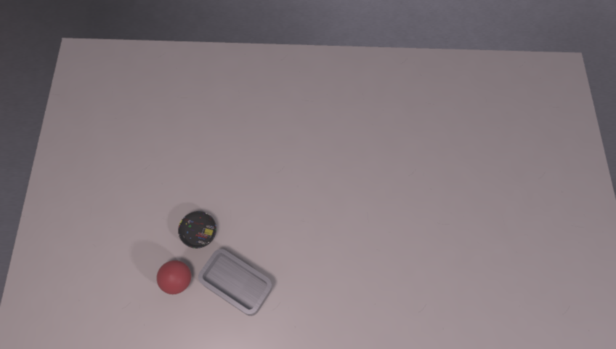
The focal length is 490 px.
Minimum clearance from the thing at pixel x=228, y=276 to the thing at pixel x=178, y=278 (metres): 0.015
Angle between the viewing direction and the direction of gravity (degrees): 22
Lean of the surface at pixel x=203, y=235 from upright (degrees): 90
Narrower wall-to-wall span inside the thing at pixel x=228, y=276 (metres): 0.063
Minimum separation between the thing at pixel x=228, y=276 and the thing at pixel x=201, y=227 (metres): 0.025
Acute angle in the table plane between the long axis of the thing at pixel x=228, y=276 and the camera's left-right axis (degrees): 32
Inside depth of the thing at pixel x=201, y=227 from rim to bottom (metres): 0.021
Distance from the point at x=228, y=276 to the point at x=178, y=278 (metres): 0.105
